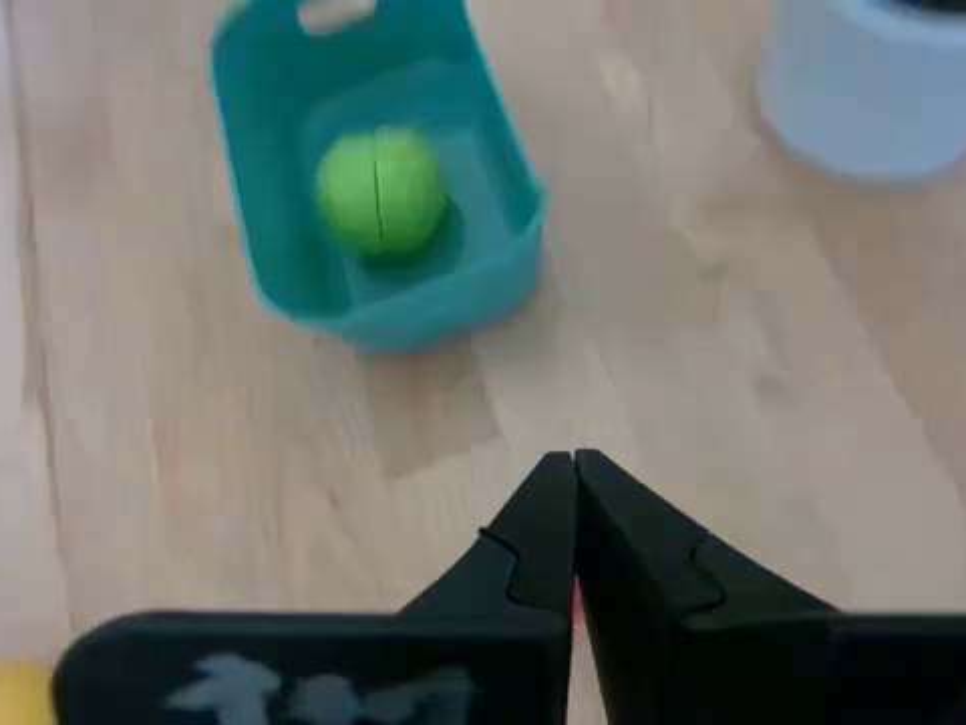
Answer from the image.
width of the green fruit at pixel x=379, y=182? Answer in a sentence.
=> It's about 1.9 in across.
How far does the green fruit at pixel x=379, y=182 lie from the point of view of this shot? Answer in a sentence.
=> I'd say 9.7 in.
